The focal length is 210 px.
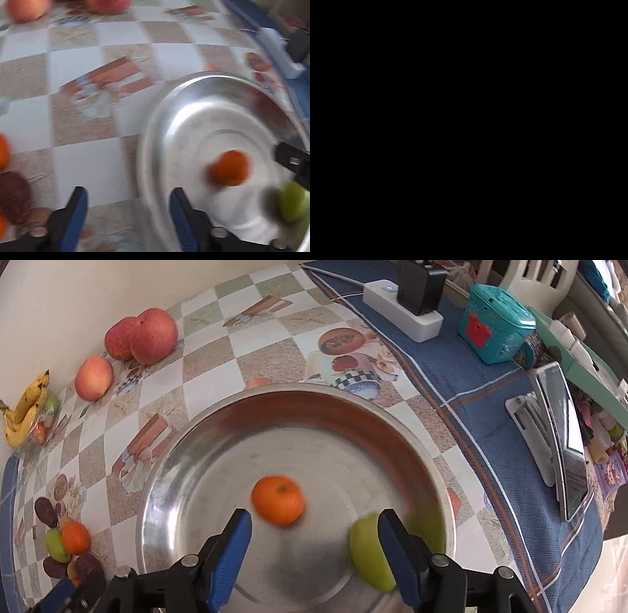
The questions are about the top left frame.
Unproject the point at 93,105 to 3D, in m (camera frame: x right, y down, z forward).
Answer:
(-0.064, -0.022, 0.212)

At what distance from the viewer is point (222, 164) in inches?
7.78

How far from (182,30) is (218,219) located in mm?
263

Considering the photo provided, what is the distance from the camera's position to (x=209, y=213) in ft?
0.625

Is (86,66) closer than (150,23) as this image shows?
Yes

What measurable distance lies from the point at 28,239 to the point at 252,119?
270mm

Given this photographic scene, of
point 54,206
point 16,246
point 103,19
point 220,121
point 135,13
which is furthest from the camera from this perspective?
point 135,13

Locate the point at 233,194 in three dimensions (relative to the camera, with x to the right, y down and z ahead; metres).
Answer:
(0.086, 0.071, 0.207)

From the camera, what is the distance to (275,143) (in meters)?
0.252

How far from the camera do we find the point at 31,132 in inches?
7.19

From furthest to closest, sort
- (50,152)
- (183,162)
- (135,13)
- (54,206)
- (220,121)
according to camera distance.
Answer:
(135,13) > (220,121) > (183,162) > (50,152) > (54,206)

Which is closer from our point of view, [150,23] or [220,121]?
[220,121]

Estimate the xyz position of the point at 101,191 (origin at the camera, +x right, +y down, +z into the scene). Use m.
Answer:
(-0.047, 0.058, 0.176)

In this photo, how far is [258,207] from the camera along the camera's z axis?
0.678 feet

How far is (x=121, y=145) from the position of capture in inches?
7.92

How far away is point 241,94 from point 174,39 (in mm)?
121

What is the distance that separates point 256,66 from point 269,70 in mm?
30

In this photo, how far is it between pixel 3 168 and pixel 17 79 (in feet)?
0.356

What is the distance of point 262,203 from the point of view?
211mm

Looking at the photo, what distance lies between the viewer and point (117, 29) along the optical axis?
0.893ft

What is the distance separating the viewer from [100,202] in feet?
0.561

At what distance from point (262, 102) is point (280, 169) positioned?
0.293 feet

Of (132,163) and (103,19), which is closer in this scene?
(132,163)
